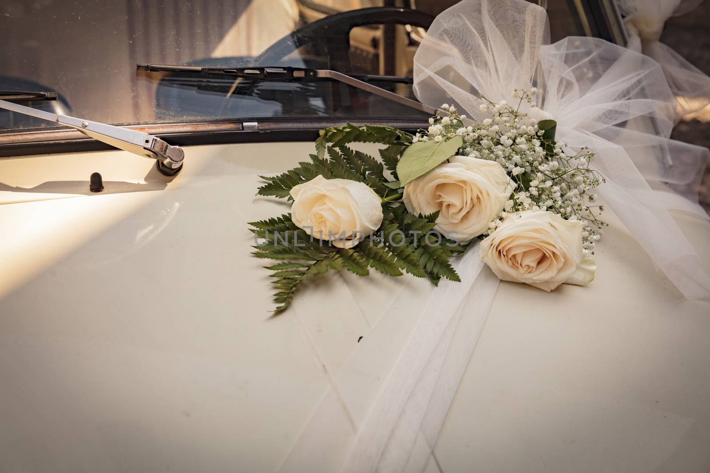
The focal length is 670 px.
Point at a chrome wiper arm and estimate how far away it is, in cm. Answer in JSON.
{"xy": [297, 76], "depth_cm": 63.5}
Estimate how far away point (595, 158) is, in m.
0.596
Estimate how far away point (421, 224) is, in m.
0.511
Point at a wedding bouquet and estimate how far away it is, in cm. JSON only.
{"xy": [437, 201], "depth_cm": 51.3}
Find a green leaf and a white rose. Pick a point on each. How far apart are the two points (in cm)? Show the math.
Green leaf: at (425, 157), depth: about 51.9 cm
White rose: at (538, 250), depth: about 49.7 cm
Difference across the image: about 10.9 cm
Depth difference = 51.9 - 49.7 = 2.2 cm
Straight-line distance = sqrt(difference across the image^2 + depth difference^2) = sqrt(10.9^2 + 2.2^2) = 11.1 cm
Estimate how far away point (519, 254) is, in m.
0.493
